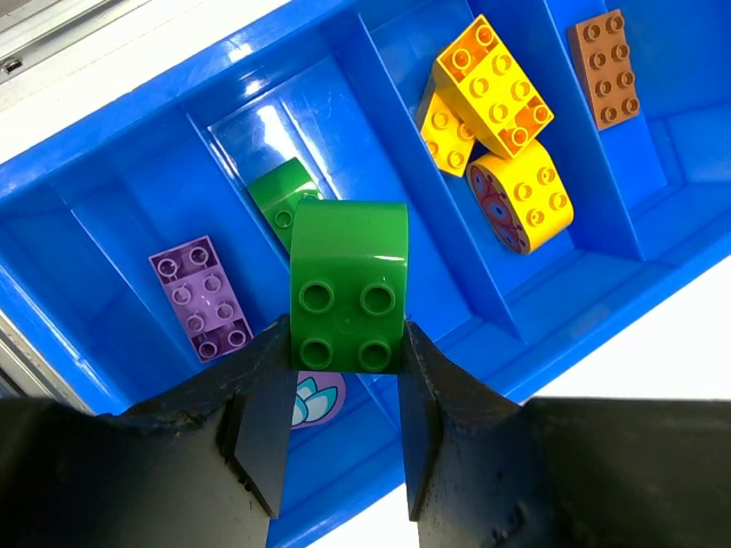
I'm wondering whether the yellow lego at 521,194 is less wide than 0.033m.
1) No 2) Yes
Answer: 1
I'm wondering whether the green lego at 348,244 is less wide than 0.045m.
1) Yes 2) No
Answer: 1
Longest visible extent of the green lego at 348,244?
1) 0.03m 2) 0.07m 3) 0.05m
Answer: 3
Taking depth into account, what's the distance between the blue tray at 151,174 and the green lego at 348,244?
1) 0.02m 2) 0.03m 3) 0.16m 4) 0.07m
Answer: 3
